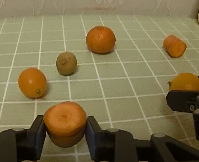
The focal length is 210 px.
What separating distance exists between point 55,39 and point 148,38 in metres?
0.16

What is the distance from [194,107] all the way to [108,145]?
0.285 ft

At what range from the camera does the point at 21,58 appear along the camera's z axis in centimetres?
29.0

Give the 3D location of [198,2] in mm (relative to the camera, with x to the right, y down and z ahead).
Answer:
(264, -196, 485)

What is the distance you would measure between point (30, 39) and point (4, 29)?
0.07m

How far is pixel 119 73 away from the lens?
0.28 m

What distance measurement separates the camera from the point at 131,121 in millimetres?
217

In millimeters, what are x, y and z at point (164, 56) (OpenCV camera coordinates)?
(104, -38, 326)

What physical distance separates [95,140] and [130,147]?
0.092ft

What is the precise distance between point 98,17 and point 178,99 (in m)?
0.29

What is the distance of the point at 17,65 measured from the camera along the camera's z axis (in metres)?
0.28

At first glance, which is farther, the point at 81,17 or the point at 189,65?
the point at 81,17

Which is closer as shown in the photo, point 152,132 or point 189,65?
point 152,132

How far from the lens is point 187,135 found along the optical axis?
0.21m

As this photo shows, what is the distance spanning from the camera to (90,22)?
15.63 inches

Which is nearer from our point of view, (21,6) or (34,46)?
(34,46)

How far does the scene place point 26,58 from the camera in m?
0.29

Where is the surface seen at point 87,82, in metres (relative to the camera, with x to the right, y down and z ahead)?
(-0.015, 0.002, 0.261)

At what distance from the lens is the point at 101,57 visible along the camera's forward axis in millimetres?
306

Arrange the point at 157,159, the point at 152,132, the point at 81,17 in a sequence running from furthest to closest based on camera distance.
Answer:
the point at 81,17 → the point at 152,132 → the point at 157,159

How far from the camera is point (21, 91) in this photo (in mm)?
235

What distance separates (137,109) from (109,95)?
3.6cm

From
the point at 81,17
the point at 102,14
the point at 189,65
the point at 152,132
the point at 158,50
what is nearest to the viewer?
the point at 152,132
